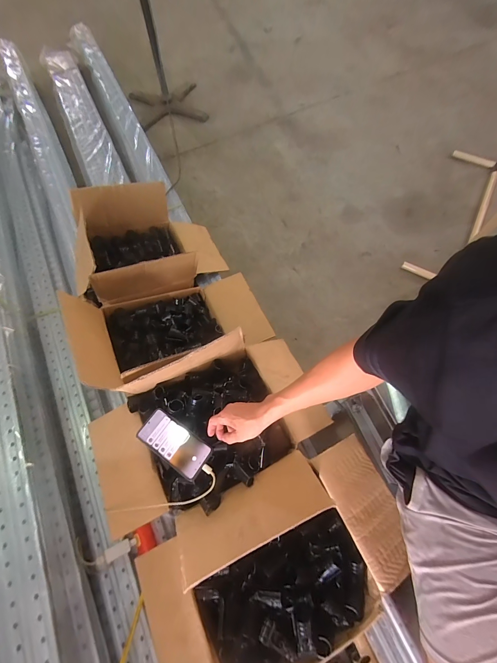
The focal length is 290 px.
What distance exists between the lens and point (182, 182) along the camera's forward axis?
136.6 cm

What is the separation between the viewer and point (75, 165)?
136.1 cm

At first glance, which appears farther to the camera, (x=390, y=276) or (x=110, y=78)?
(x=110, y=78)

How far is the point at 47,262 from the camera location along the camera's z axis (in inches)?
45.09

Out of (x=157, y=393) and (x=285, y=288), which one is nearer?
(x=157, y=393)

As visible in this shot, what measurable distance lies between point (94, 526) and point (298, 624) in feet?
1.82

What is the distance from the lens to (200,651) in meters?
0.52

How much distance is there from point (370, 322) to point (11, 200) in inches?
63.21

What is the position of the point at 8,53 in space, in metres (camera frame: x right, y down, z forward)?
(-1.346, -1.557, 1.606)

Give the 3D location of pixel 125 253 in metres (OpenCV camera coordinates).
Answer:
(-0.411, -0.262, 0.957)

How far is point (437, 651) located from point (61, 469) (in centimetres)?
86.6

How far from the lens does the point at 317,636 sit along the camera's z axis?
510 mm

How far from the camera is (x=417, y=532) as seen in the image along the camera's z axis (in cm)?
46.2

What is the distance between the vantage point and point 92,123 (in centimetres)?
148.5

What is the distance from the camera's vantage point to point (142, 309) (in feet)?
2.87

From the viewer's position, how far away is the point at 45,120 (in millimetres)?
1404

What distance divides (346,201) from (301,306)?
61.4 centimetres

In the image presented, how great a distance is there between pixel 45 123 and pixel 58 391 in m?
1.34

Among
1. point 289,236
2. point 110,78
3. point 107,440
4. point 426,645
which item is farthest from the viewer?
point 110,78

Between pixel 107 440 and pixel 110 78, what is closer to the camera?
pixel 107 440

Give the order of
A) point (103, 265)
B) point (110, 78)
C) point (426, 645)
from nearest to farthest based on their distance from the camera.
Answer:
point (426, 645), point (103, 265), point (110, 78)

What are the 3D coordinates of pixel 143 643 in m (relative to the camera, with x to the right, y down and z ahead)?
(-0.242, 0.718, 0.660)

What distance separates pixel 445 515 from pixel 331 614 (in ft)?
1.01
